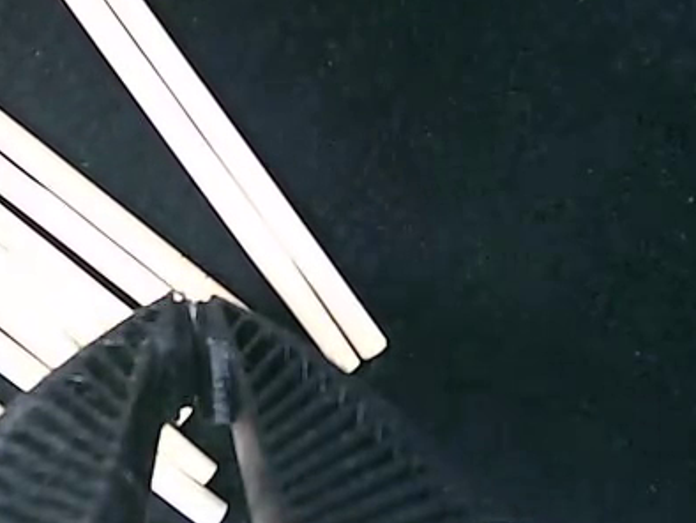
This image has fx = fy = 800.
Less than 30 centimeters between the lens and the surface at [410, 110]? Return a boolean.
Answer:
True
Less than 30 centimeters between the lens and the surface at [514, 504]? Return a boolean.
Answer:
True
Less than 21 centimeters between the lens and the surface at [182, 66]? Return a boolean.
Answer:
True
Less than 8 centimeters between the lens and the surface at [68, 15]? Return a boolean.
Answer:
False
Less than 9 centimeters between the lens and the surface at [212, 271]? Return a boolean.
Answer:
False
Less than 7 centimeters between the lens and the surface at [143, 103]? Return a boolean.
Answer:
False
